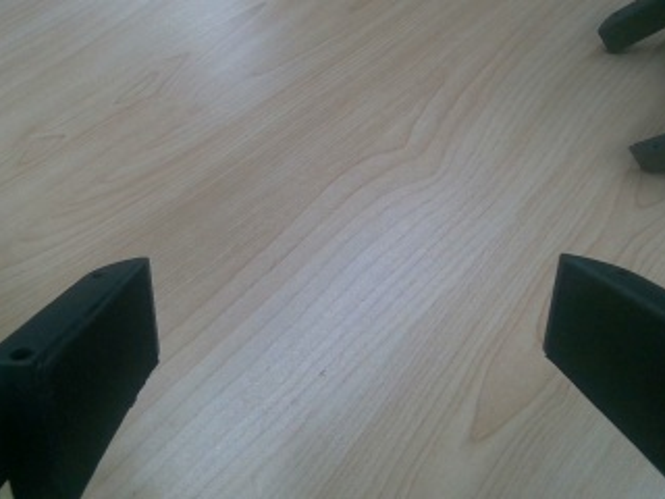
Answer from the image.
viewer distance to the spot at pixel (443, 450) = 19.2 centimeters
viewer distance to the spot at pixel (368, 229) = 24.0 centimeters
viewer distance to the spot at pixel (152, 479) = 18.5 centimeters
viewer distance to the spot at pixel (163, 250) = 23.4 centimeters
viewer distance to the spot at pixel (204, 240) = 23.7 centimeters
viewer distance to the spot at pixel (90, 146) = 26.6 centimeters
